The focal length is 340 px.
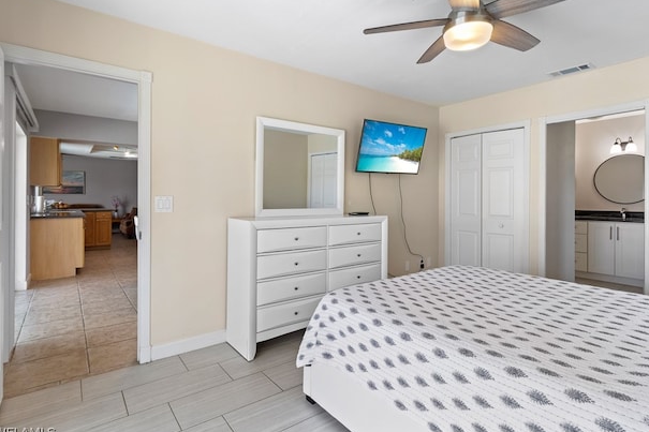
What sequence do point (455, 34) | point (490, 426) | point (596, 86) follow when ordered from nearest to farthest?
point (490, 426) < point (455, 34) < point (596, 86)

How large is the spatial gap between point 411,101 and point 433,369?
3.74 meters

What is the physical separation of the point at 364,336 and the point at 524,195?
3196 millimetres

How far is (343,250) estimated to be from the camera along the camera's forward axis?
120 inches

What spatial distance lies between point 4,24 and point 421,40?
2803mm

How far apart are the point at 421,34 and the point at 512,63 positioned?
1.16 m

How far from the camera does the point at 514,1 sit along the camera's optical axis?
5.83ft

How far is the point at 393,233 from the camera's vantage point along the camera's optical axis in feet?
13.8

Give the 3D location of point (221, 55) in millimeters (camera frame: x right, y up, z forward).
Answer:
(-865, 1352, 2869)

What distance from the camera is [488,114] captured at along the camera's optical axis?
4.19m

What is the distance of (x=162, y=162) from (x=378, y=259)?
2077 mm

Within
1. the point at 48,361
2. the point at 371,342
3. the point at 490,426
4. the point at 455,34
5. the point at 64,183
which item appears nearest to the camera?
the point at 490,426

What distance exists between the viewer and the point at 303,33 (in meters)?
2.60

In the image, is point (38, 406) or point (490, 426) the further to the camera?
point (38, 406)

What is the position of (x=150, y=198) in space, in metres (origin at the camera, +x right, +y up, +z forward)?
(-1.31, 0.13, 2.56)

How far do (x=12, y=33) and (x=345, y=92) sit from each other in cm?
269

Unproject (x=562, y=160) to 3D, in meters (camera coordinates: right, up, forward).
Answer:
(2.91, 0.68, 4.16)

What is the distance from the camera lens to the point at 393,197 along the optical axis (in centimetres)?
422

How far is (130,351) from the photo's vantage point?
107 inches

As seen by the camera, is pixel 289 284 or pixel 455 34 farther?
pixel 289 284

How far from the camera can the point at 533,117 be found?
3791 mm

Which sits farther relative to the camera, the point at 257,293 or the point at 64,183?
the point at 64,183

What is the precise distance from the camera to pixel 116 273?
5435 mm
